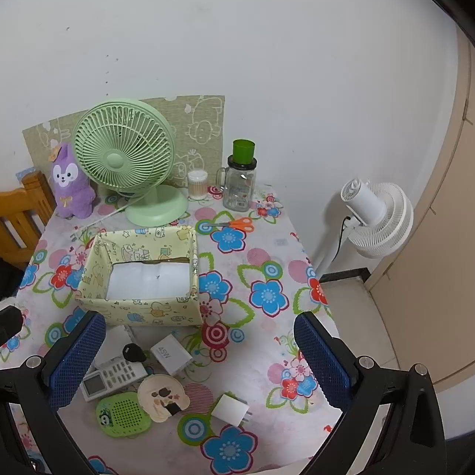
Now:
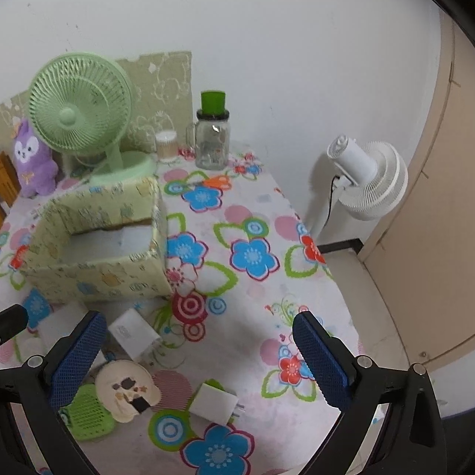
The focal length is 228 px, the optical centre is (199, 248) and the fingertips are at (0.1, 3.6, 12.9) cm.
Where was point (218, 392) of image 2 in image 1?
[233, 401]
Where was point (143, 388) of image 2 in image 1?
[176, 396]
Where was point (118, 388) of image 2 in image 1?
[156, 395]
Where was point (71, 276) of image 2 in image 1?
[124, 308]
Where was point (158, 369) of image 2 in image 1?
[189, 382]
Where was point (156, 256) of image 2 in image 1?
[196, 299]
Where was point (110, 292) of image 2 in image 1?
[153, 321]
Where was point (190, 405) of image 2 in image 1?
[212, 410]
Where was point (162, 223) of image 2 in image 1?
[197, 265]
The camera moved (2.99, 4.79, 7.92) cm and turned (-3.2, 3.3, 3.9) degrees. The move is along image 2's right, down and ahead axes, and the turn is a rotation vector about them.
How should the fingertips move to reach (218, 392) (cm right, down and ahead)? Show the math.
Same point in image 1: (233, 401)
Lens distortion: too large to triangulate
Estimated depth ≈ 21.6 cm
Right of the camera ≈ 2.1 cm
Down from the camera ≈ 16.0 cm
From the fingertips = (right, down, depth) − fingertips = (2.1, 16.0, 21.6) − (0.1, 3.6, 12.9) = (2.0, 12.4, 8.7) cm
If I closed now, would that point be between the fingertips? no
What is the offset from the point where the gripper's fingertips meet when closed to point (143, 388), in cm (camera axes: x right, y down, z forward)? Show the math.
Same point in image 1: (176, 396)
Lens distortion: too large to triangulate
Estimated depth ≈ 23.0 cm
Right of the camera ≈ -6.7 cm
Down from the camera ≈ 16.8 cm
From the fingertips = (right, down, depth) − fingertips = (-6.7, 16.8, 23.0) − (0.1, 3.6, 12.9) = (-6.8, 13.2, 10.1) cm
If I closed now, would that point be between the fingertips? no
